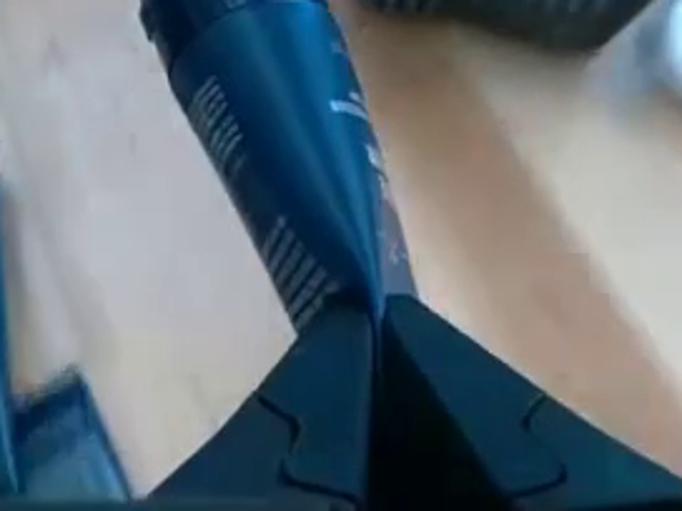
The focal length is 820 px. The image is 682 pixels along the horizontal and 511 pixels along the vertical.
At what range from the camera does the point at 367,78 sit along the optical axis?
0.868 ft

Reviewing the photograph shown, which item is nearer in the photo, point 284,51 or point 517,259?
point 284,51

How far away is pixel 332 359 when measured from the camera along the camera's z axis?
84 mm

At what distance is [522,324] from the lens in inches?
9.10

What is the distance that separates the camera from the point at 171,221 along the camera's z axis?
23.5 cm

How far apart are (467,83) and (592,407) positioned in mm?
109

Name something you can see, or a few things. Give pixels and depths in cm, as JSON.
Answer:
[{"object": "dark navy tube", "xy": [287, 144], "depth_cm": 10.9}]

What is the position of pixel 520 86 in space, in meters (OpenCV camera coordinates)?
(0.059, -0.056, 0.268)

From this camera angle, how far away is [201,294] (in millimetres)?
226

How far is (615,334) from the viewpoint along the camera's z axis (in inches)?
9.14

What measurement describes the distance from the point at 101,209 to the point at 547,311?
131 millimetres

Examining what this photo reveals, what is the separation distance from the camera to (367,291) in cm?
10.2

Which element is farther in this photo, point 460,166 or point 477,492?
point 460,166

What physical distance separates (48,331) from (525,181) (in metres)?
0.15

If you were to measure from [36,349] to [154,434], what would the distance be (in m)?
0.04

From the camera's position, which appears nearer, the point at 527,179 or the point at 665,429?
the point at 665,429

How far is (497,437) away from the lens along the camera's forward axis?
2.71 inches

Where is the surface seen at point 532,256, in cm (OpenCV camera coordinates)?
(5.6, 0.0, 24.1)
